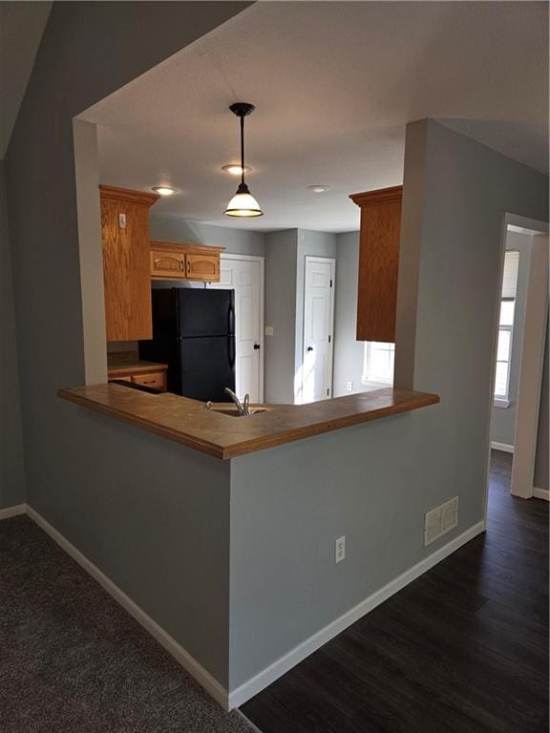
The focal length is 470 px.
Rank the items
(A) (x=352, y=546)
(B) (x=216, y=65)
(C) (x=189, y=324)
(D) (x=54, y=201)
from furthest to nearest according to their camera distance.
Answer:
1. (C) (x=189, y=324)
2. (D) (x=54, y=201)
3. (A) (x=352, y=546)
4. (B) (x=216, y=65)

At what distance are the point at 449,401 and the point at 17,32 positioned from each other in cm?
297

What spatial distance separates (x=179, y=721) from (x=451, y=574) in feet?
5.20

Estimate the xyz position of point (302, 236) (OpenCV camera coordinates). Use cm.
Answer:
(33, -158, 574)

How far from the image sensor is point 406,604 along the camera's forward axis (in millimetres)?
2301

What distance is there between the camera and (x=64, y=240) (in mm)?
2441

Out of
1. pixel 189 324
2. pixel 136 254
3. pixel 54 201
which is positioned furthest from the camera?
pixel 189 324

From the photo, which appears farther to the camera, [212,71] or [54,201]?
[54,201]

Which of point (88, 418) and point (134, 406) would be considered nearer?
point (134, 406)

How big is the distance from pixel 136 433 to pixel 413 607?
1.56 metres

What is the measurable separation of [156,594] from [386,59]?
2256mm

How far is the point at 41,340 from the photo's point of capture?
9.18 ft

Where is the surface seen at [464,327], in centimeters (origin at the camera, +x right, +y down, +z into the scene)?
(107, -22, 268)

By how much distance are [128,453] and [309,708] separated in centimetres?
121

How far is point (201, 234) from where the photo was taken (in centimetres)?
544

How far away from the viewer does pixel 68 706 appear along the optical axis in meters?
1.73

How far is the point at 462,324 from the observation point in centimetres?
266

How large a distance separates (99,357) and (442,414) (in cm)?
186

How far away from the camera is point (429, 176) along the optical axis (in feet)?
7.47

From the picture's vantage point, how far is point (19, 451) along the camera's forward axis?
3.21 m

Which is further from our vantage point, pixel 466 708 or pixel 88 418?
pixel 88 418

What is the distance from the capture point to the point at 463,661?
1.95 metres

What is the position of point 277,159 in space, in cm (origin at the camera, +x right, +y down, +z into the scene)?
(1, -124, 283)
